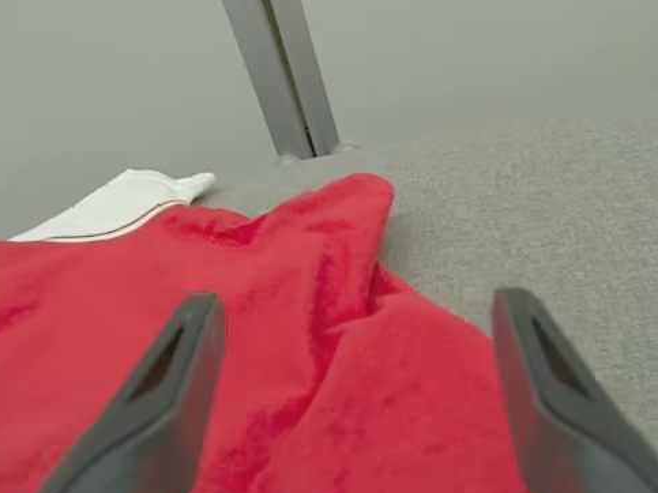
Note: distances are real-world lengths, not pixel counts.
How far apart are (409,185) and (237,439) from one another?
0.20m

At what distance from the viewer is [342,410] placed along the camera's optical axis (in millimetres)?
219

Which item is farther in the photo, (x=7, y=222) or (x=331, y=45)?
(x=7, y=222)

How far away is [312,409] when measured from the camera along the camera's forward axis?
0.22m

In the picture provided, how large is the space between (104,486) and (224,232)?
28.9 cm

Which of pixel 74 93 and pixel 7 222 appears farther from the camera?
pixel 7 222

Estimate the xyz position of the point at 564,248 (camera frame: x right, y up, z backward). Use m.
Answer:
(0.104, -0.001, -0.294)

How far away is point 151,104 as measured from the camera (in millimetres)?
763

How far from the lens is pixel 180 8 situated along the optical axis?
698 mm

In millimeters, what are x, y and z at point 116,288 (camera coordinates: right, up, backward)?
(-111, -22, -354)

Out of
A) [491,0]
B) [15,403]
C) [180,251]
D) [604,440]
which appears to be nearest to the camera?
[604,440]

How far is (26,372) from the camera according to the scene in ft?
1.02

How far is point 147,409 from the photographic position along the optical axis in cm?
8.3

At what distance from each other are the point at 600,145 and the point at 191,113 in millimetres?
507

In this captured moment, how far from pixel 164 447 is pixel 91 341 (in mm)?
256

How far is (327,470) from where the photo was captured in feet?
0.69

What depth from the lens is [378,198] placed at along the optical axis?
12.41 inches

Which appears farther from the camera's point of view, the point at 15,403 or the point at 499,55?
the point at 499,55

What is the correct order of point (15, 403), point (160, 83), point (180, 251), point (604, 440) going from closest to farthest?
point (604, 440), point (15, 403), point (180, 251), point (160, 83)

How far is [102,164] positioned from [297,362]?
0.65 meters

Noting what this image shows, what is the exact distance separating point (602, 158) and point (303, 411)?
222 mm

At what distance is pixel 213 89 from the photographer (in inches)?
29.32

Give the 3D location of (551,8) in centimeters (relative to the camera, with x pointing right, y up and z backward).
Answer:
(21.7, 23.0, -65.1)
